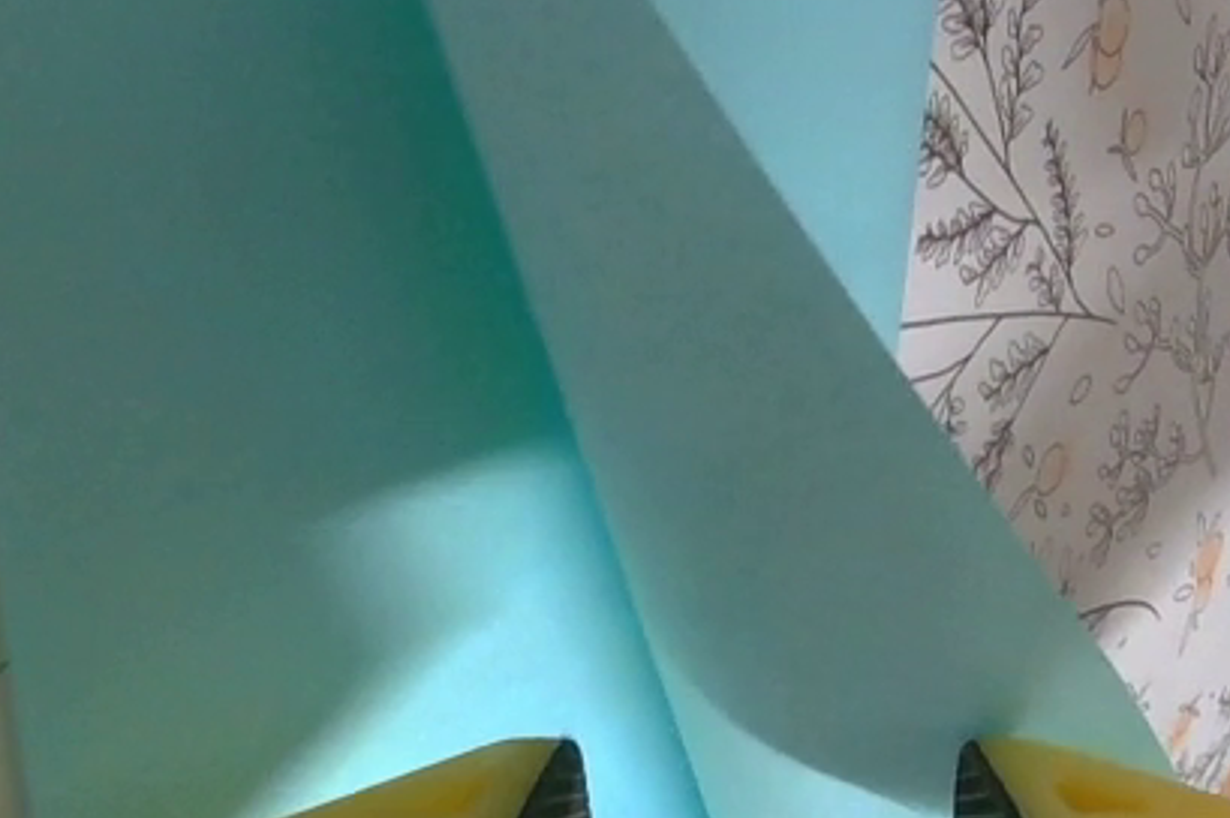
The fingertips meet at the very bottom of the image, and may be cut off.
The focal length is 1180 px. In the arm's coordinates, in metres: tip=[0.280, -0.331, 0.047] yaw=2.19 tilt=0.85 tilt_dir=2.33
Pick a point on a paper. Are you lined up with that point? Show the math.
Paper: at (308, 557)
Where the gripper would land, going straight down: (526, 647)
Offset right in the picture ≈ -0.020 m
Offset up in the picture ≈ 0.018 m
Picture right, in the arm's axes = (cos(yaw), sin(yaw)) = (cos(2.19), sin(2.19)) = (-0.580, 0.814)
Picture up, in the arm's axes = (-sin(yaw), cos(yaw)) = (-0.814, -0.580)
Move = offset right * picture right + offset up * picture up = -0.020 * (-0.580, 0.814) + 0.018 * (-0.814, -0.580) = (-0.003, -0.027) m
Goal = tip + move = (0.280, -0.331) + (-0.003, -0.027) = (0.277, -0.358) m
Length of the move = sqrt((-0.003)^2 + (-0.027)^2) = 0.027 m
Lined up (within 0.02 m)? 0.027 >= 0.02, so no
